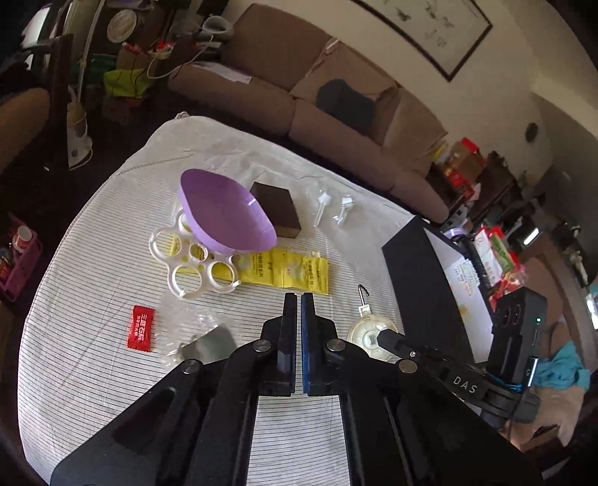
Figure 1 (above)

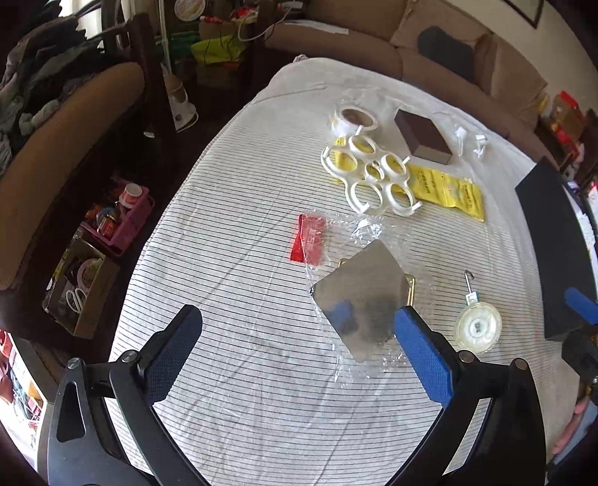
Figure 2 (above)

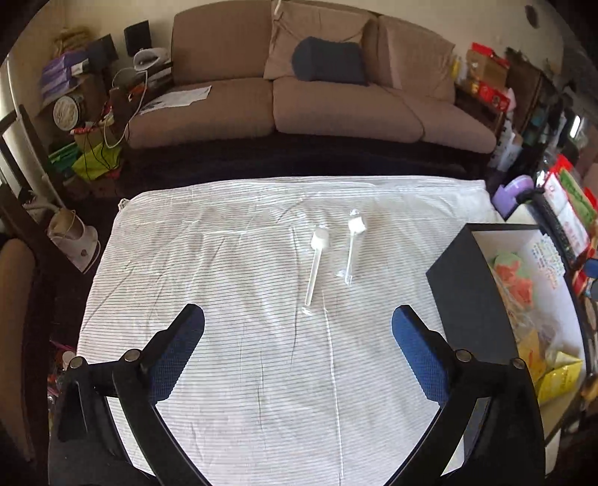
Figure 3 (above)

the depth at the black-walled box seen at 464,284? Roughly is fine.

226 mm.

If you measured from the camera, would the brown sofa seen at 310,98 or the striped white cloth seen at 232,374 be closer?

The striped white cloth.

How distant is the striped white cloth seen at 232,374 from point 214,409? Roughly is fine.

49 mm.

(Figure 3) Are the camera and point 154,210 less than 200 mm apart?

No.

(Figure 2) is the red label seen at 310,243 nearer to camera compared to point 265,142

Yes.

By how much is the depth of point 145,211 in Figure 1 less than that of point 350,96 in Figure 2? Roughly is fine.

83 mm.

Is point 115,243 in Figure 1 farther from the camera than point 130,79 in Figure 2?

No.

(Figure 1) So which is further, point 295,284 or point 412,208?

Point 412,208.

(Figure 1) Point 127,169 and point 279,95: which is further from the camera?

Point 279,95.

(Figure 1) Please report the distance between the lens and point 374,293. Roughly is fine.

393 mm.

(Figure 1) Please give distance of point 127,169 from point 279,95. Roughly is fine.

981 mm.

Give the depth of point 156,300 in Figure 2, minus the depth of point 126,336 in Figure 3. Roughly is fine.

-75 mm.

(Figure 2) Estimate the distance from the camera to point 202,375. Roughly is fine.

134 mm.

